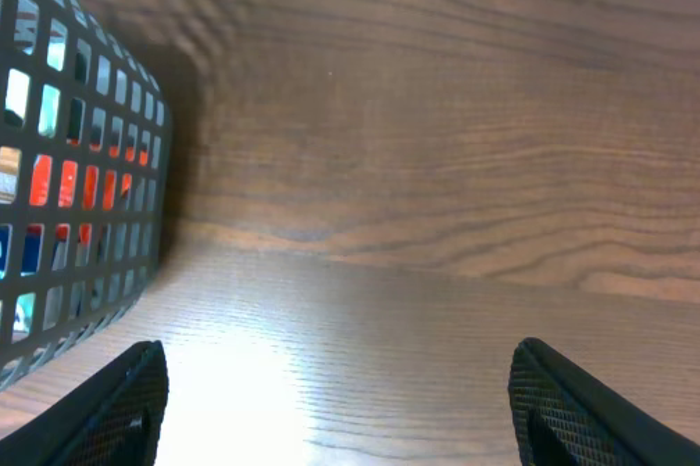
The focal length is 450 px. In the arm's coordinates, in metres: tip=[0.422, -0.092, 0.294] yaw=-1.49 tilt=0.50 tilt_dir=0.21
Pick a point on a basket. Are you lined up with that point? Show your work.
Basket: at (36, 118)
Spot straight below the gripper: (367, 275)
Gap right in the image ≈ -0.155 m
Gap up in the image ≈ 0.087 m
Image right, in the arm's axes = (cos(yaw), sin(yaw)) = (cos(-1.49), sin(-1.49)) = (0.081, -0.997)
Image up, in the arm's axes = (-sin(yaw), cos(yaw)) = (0.997, 0.081)
Move = gap right * image right + gap up * image up = -0.155 * (0.081, -0.997) + 0.087 * (0.997, 0.081) = (0.074, 0.162) m
New position = tip + move = (0.422, -0.092) + (0.074, 0.162) = (0.496, 0.070) m
Distance to move = sqrt(0.074^2 + 0.162^2) = 0.178 m
Lined up (within 0.02 m)? 0.178 >= 0.02, so no
